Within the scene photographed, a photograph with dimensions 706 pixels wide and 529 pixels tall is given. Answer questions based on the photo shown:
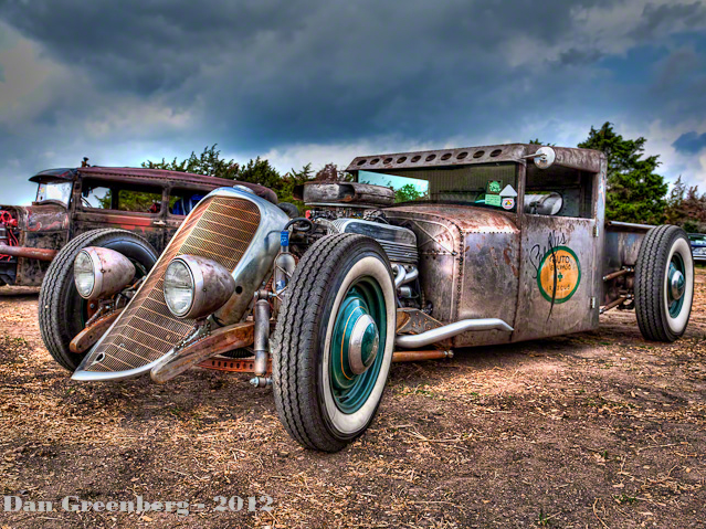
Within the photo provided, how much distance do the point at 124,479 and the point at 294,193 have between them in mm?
2739

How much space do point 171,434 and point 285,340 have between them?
0.85 meters

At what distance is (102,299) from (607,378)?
11.3ft

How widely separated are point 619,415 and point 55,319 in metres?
3.29

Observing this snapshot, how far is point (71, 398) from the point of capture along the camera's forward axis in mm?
3070

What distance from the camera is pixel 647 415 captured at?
123 inches

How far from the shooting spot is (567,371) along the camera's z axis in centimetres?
408

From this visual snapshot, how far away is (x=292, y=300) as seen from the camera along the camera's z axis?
2.30m

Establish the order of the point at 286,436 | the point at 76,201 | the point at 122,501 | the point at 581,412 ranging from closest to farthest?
the point at 122,501
the point at 286,436
the point at 581,412
the point at 76,201

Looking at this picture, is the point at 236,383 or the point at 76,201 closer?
the point at 236,383

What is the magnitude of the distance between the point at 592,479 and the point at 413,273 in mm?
1759

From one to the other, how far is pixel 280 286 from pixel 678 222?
102ft

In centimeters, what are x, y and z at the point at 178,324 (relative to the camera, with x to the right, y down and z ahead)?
(-89, 31, 276)

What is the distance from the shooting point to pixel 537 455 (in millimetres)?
2511

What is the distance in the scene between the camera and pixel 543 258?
419 cm

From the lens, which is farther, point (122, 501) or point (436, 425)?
point (436, 425)

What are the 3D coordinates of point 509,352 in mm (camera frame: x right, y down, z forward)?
(1341, 756, 4669)

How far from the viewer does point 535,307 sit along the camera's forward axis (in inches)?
164

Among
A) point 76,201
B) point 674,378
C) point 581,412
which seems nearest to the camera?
point 581,412

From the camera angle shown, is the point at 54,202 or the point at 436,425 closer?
the point at 436,425

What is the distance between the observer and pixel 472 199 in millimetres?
4216

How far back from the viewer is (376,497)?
206 cm

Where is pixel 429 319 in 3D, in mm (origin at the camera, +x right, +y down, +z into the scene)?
(496, 360, 3546)
